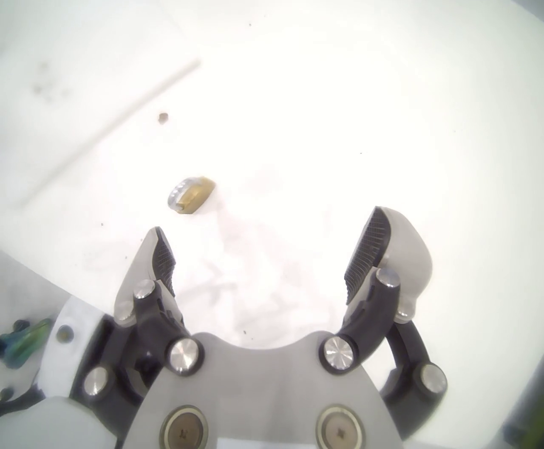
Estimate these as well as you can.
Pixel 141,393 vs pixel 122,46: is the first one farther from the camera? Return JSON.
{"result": false}
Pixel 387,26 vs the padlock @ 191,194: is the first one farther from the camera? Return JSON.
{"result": true}
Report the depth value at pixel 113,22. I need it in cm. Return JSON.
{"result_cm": 22.7}
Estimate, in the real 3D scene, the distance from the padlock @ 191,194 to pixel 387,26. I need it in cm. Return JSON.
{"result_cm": 29.2}
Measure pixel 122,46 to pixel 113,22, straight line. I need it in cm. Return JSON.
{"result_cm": 3.9}
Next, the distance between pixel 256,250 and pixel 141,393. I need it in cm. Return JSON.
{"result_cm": 17.2}
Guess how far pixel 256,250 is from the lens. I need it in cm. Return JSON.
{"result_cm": 23.1}
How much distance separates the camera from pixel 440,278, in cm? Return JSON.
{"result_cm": 22.5}
